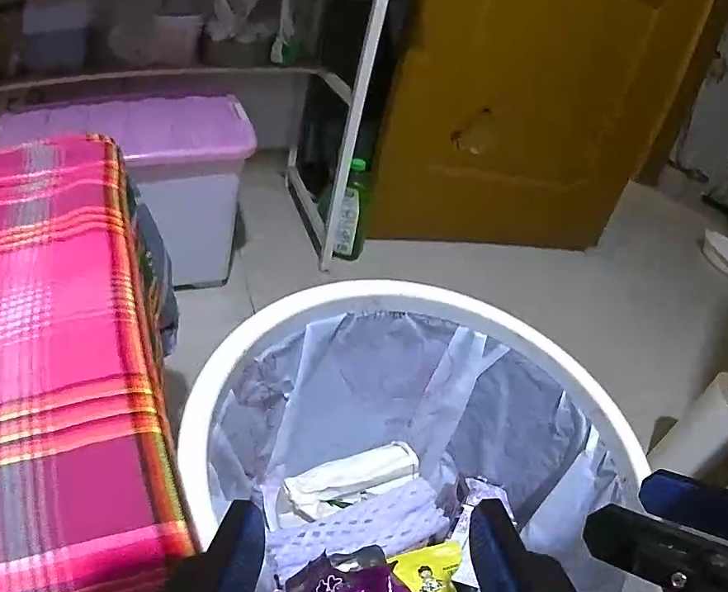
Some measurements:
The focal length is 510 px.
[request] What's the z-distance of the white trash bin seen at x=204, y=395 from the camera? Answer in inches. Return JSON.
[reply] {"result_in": 8.3}
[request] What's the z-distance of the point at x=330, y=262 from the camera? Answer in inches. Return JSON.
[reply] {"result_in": 44.3}
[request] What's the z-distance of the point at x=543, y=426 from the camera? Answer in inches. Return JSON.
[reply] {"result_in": 12.0}
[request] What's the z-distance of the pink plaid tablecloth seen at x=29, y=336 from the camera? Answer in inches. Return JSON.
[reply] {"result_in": 7.3}
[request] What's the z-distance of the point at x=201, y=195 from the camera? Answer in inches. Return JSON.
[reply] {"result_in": 33.6}
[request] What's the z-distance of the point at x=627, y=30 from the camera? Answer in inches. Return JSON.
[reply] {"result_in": 41.7}
